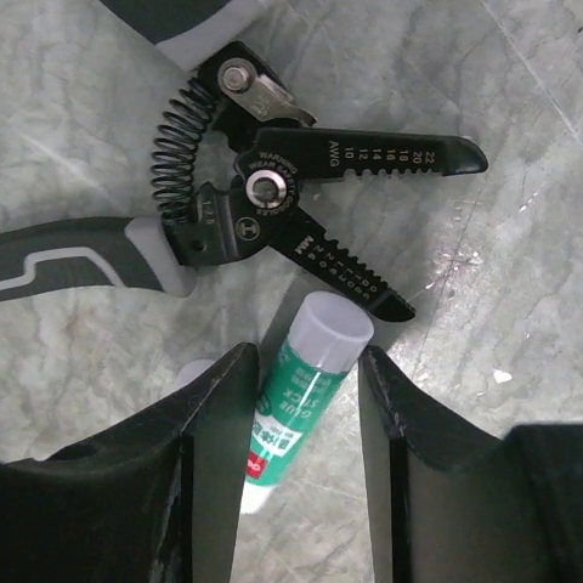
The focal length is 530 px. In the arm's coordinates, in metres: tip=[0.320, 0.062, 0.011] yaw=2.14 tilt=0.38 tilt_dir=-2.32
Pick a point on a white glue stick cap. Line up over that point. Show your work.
White glue stick cap: pixel (332, 327)
Going straight down, the gripper lands at: (308, 355)
Gap right in the picture ≈ 0.007 m
Gap up in the picture ≈ 0.017 m
Picture right, in the arm's axes = (cos(yaw), sin(yaw)) = (cos(2.14), sin(2.14)) = (-0.539, 0.842)
Picture up, in the arm's axes = (-sin(yaw), cos(yaw)) = (-0.842, -0.539)
Move = gap right × picture right + gap up × picture up = 0.007 × (-0.539, 0.842) + 0.017 × (-0.842, -0.539) = (-0.018, -0.003) m
Target = tip + move = (0.320, 0.062) + (-0.018, -0.003) = (0.302, 0.059) m
Length of the move = √((-0.018)² + (-0.003)²) = 0.018 m
Lined up to begin with (within 0.02 m)? 0.018 < 0.02, so yes
